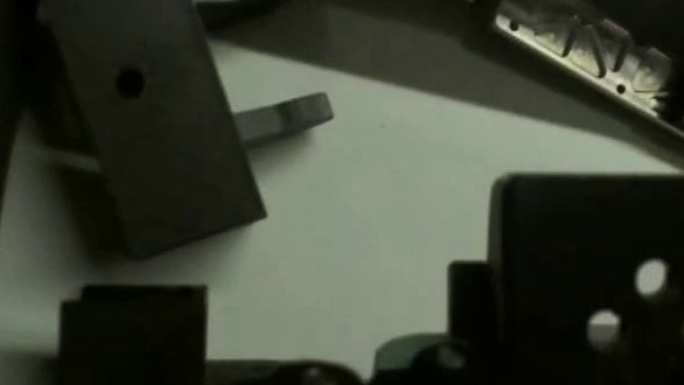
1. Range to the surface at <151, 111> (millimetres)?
~197 mm
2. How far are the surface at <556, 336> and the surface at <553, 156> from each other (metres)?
~0.133 m
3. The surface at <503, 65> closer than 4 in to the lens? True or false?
false
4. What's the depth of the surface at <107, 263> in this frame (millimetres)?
~230 mm
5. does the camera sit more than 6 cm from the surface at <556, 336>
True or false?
true
